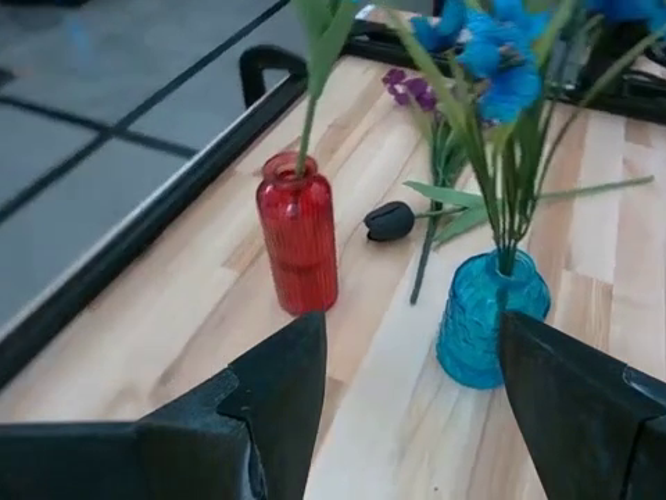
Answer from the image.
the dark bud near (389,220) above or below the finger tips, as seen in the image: above
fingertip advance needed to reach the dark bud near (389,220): 29.8 cm
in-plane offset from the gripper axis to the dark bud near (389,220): right: 0.5 cm and down: 5.5 cm
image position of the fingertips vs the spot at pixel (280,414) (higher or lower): higher
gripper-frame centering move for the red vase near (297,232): left: 6.0 cm and down: 3.3 cm
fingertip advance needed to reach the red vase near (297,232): 19.0 cm
